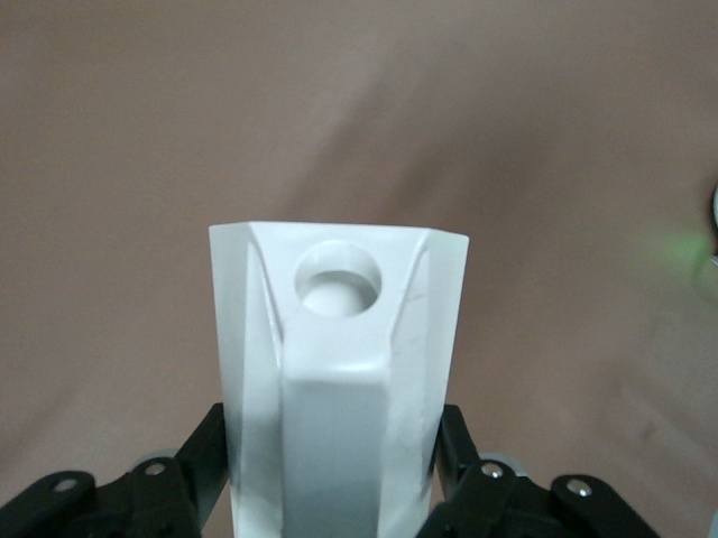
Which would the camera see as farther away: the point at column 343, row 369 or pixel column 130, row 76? pixel column 130, row 76
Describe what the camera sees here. A white faceted part with a round recess near its top sits between two black gripper fingers, against a blurry brown surface with a faint green glow on the right.
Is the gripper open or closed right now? Open, fingers apart
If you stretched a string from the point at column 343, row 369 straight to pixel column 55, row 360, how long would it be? 0.525 m
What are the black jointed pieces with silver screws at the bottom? Gripper fingers
